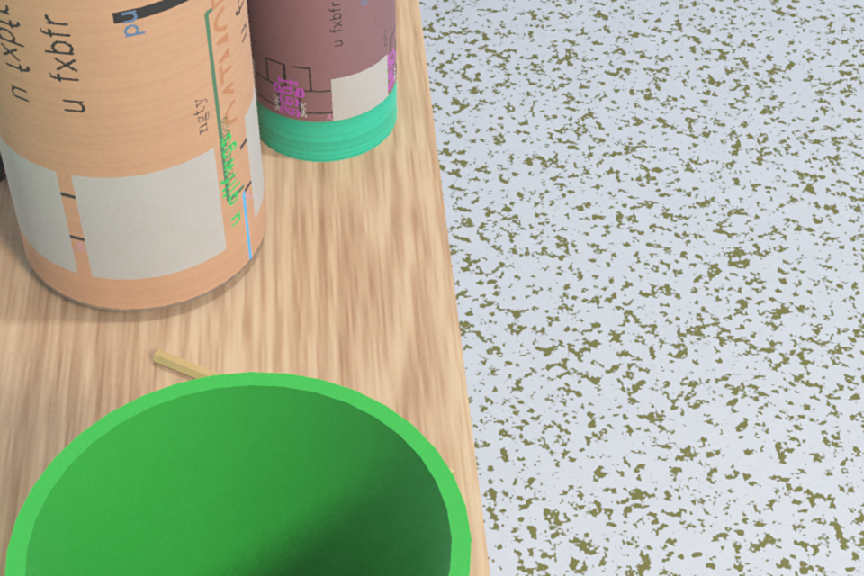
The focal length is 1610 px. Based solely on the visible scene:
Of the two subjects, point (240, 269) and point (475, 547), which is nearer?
point (475, 547)

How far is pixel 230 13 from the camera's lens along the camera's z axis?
0.38 m

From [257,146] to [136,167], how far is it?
43mm

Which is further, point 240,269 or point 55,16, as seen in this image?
point 240,269

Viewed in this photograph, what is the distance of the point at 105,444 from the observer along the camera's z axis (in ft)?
0.86

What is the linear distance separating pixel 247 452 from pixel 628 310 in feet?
4.51

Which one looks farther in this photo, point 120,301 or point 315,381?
point 120,301

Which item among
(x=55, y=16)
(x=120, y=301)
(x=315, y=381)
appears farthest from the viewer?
(x=120, y=301)

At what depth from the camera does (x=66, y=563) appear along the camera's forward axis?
26.0 centimetres

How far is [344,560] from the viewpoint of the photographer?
290 millimetres

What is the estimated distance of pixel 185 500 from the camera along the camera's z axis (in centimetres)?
28.0

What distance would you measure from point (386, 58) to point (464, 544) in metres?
0.23

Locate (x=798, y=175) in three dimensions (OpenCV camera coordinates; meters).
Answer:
(0.405, -0.124, 1.777)

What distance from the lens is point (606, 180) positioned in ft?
5.81

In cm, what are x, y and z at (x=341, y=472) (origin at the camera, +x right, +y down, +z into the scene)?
(-1.5, 3.2, 27.6)

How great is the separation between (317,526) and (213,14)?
0.452ft

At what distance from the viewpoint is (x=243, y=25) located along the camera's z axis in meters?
0.39

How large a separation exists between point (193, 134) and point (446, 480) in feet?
0.52

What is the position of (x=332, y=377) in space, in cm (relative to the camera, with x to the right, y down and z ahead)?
(-2.5, 2.3, 40.7)

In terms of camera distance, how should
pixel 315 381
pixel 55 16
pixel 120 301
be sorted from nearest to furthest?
pixel 315 381, pixel 55 16, pixel 120 301

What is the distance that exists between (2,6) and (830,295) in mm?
1387

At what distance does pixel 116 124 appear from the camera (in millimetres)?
374

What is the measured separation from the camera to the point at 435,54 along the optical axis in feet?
6.34
